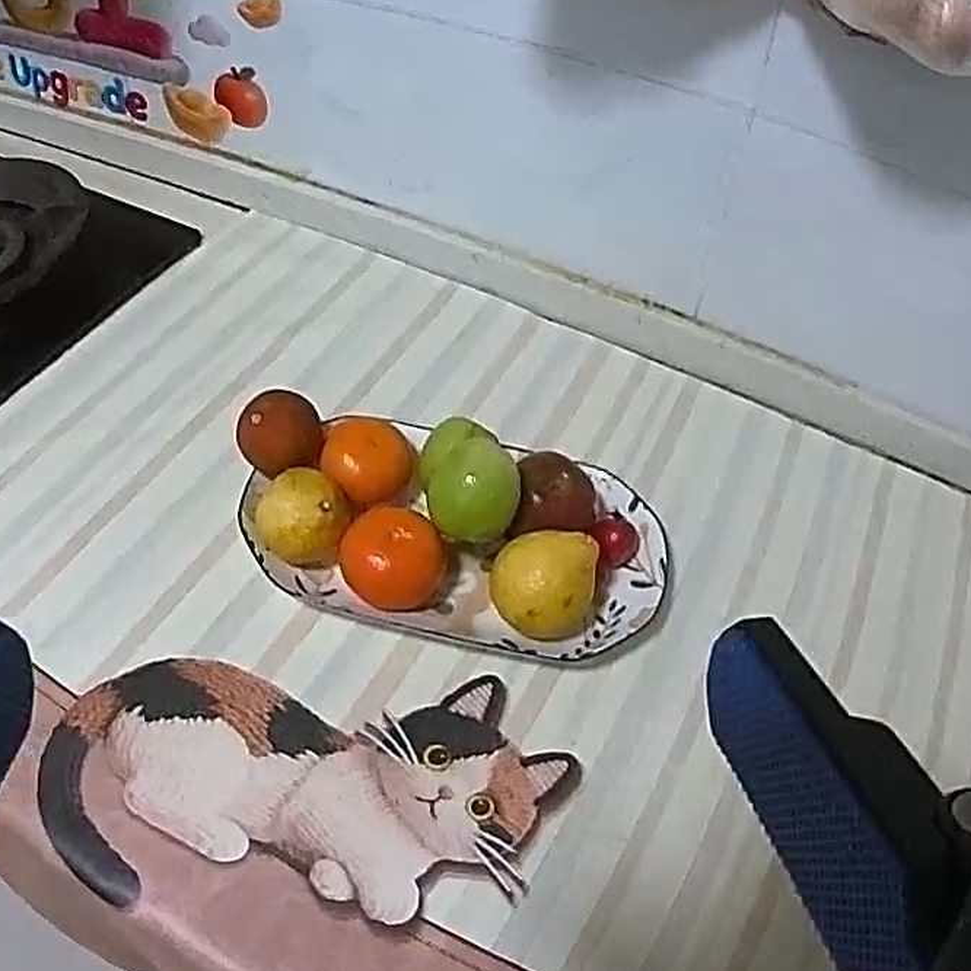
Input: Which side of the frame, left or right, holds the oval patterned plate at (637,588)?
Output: right
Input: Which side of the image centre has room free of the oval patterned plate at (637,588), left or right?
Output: left
